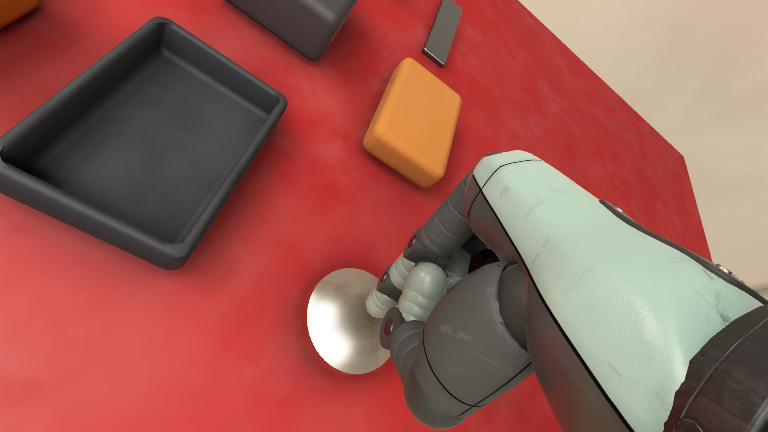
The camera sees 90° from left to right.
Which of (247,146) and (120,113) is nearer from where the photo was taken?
(120,113)

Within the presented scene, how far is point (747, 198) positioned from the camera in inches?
39.00

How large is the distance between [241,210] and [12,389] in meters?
0.13

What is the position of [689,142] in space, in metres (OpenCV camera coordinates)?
(0.719, -0.173, 0.913)

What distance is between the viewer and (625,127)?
2.160 feet

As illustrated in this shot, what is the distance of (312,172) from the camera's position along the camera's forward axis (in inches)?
10.99

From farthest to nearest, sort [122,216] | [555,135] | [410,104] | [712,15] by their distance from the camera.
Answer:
[712,15]
[555,135]
[410,104]
[122,216]

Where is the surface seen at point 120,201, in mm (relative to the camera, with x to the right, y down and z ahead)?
(-136, -7, 200)

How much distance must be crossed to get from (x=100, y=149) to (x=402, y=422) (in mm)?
232

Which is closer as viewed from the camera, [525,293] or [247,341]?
[525,293]

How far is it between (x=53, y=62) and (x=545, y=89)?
1.762ft

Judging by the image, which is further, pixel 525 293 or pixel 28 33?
pixel 28 33

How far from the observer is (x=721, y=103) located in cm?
82.5

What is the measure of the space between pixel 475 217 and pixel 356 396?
0.521 ft

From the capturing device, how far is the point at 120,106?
0.22 metres

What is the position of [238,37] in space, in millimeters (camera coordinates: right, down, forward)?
(-110, -134, 292)

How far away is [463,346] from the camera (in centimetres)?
9.9

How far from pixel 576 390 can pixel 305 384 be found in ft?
0.59

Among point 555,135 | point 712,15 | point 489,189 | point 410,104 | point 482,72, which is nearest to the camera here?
point 489,189

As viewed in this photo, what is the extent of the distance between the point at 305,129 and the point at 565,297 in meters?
0.25

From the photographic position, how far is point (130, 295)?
0.19 m

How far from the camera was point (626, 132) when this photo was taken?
0.65 meters

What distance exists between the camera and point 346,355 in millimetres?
207
